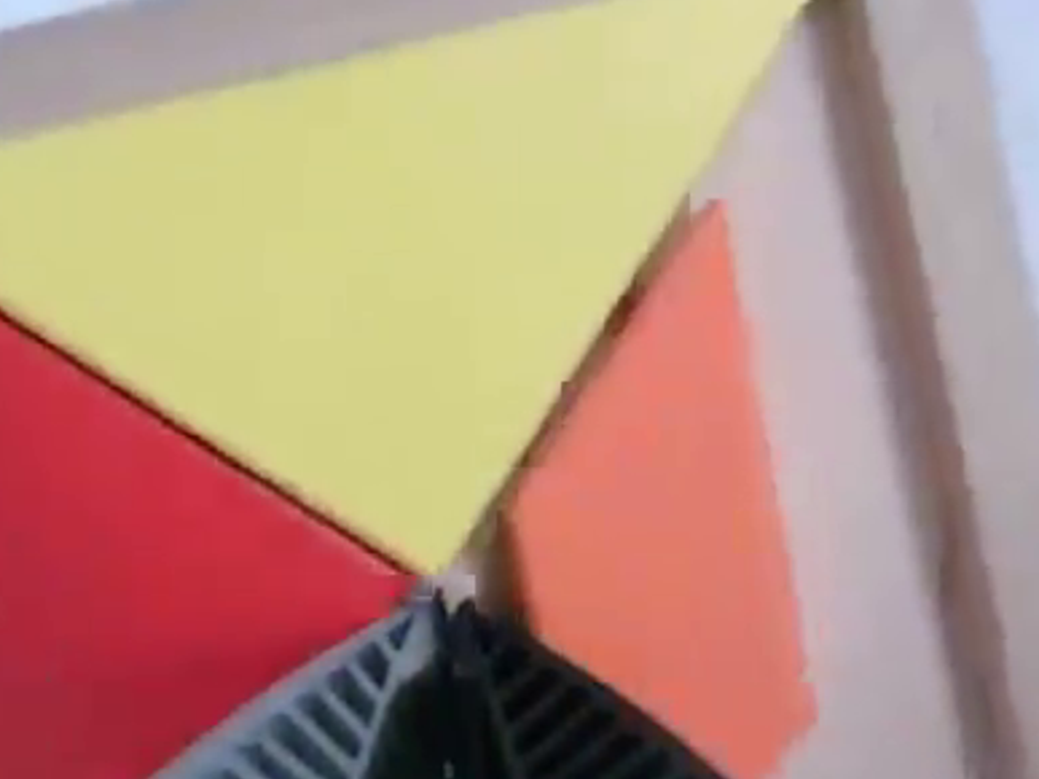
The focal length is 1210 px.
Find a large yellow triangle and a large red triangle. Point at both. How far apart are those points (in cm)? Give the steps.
Large yellow triangle: at (355, 240), depth ≈ 11.6 cm
Large red triangle: at (36, 503), depth ≈ 11.8 cm
Gap in the image plane ≈ 4.0 cm
Depth gap = 11.8 - 11.6 = 0.2 cm
Distance = sqrt(gap in the image plane^2 + depth gap^2) = sqrt(4.0^2 + 0.2^2) = 4.0 cm
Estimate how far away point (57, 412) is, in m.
0.117
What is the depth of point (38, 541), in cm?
11.8
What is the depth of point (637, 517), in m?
0.120
